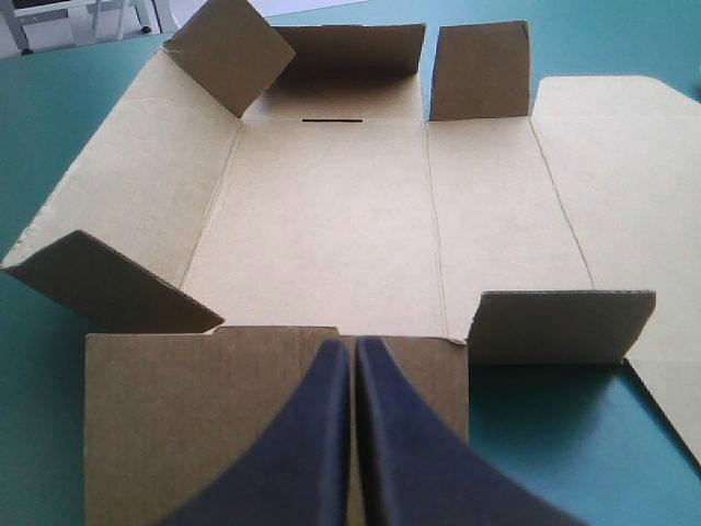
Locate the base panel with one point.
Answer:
(318,219)

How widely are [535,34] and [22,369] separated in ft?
2.079

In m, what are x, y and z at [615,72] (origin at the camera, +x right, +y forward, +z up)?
(0.289, 0.589, 0.176)

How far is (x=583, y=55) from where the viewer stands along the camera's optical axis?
62.2cm

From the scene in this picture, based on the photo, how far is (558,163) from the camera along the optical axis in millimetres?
468

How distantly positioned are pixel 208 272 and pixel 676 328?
29.8cm

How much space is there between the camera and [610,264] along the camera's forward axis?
0.382m

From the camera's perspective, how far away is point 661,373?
31.8 cm

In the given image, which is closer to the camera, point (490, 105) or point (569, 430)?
point (569, 430)

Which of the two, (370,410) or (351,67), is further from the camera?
(351,67)

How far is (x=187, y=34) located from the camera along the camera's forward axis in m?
0.416

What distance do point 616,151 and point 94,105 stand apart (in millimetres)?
509

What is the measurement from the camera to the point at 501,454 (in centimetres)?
28.4

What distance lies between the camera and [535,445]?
28.7 cm

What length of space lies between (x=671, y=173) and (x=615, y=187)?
0.054 m

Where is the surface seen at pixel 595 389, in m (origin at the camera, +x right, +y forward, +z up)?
(0.141, 0.311, -0.087)

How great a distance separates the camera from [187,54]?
0.426m

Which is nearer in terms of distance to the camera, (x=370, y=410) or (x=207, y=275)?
(x=370, y=410)
